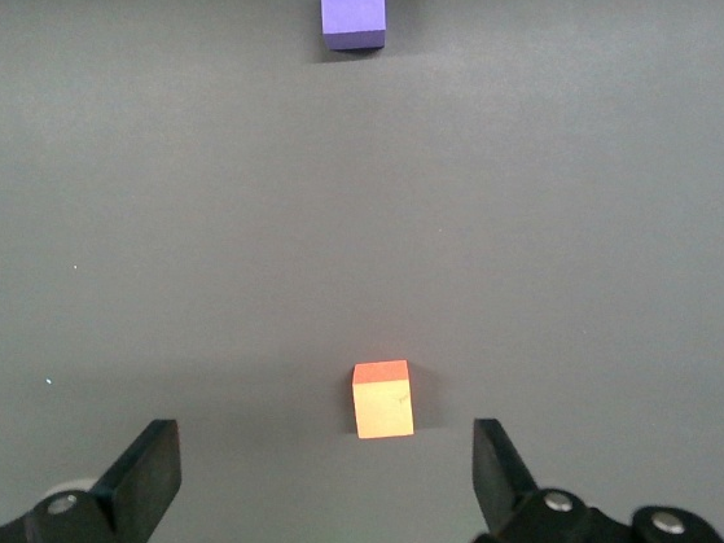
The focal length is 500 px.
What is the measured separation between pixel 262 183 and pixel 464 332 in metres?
0.29

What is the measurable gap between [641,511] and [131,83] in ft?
1.98

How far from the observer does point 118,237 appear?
0.58m

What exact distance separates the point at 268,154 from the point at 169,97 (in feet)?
0.42

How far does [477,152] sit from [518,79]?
0.287 feet

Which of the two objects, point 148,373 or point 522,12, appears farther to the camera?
point 148,373

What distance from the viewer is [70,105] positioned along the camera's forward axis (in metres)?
0.56

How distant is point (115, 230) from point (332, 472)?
0.39m

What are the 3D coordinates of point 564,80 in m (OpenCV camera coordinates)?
(0.217, -0.204, 0.535)

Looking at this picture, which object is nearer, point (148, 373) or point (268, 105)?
point (268, 105)

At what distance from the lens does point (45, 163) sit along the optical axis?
56.8 cm

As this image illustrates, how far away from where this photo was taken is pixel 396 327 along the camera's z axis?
588 millimetres

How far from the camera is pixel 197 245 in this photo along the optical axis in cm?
57.9

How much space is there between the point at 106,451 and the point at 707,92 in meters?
0.81

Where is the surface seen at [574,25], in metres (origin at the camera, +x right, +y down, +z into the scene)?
(0.224, -0.260, 0.525)

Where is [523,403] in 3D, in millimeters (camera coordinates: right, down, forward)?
(191, 156, 598)

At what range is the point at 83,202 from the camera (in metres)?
0.57

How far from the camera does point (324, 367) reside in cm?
59.9

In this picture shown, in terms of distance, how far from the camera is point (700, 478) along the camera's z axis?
60.6 cm

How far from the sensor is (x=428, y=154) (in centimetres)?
55.3

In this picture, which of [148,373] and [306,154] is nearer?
[306,154]
